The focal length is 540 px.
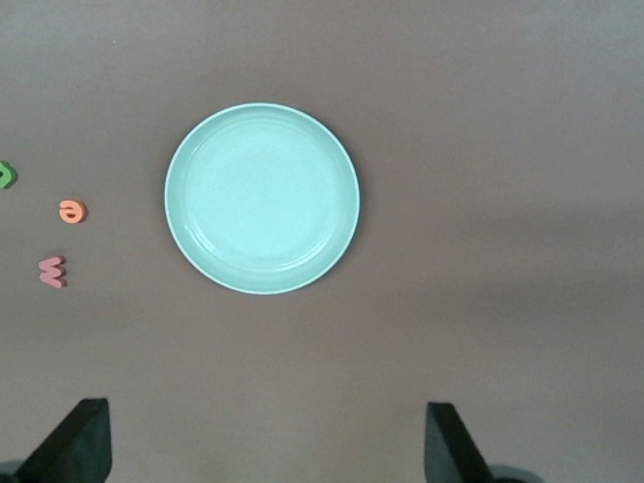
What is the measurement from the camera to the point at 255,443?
25.48 inches

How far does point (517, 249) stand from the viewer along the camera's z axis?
22.70 inches

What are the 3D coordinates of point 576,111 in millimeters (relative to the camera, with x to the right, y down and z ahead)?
(256, -131, 537)

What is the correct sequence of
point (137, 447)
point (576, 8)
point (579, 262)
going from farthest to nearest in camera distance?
point (137, 447), point (579, 262), point (576, 8)

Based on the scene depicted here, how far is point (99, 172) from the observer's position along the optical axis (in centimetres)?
55.8

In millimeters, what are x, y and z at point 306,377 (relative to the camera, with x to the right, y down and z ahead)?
(-18, 155, 622)

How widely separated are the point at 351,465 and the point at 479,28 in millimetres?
511

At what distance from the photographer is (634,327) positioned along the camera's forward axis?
1.970 ft

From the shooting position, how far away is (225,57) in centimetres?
52.4

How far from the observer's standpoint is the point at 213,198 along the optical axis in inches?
21.96

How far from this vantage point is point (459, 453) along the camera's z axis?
0.122 m

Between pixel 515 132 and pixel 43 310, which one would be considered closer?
pixel 515 132

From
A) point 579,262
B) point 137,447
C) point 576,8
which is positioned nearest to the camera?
point 576,8

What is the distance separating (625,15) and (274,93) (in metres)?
0.348

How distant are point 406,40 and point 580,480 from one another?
552mm

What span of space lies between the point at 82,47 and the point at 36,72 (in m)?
0.056

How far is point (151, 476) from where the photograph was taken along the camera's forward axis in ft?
2.174

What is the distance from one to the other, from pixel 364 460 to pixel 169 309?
0.964 feet

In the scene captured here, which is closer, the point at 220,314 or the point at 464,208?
the point at 464,208

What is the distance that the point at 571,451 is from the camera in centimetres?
64.5

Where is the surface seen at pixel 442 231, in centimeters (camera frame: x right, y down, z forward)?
(12.7, -1.1, 57.2)

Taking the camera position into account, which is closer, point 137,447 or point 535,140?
point 535,140

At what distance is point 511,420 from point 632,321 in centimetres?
17.4
